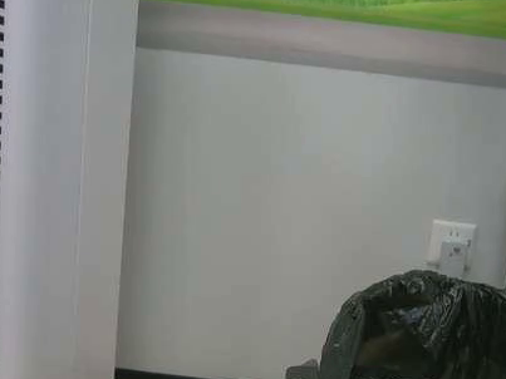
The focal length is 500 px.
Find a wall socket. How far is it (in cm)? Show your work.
Position in the image: (450, 249)
Edge pixels: (430, 244), (471, 251)
Span in pixels = √((471 − 430)² + (251 − 244)²) = 42 px
Actual span ≈ 7.6 cm
Depth = focal length × actual span / span in pixels = 500 × 7.6 / 42 = 90.5 cm
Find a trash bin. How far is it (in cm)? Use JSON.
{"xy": [417, 316], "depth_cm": 26.0}
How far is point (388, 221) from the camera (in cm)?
94.6
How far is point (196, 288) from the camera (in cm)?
97.4
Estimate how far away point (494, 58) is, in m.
0.90
